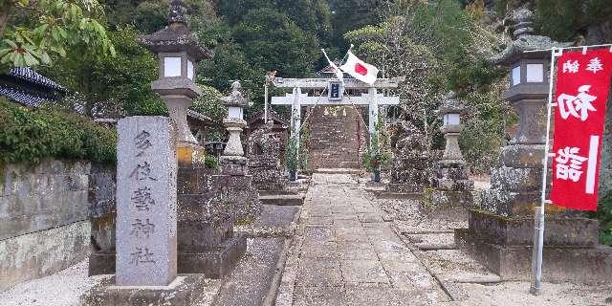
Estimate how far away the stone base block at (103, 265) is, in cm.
507.0
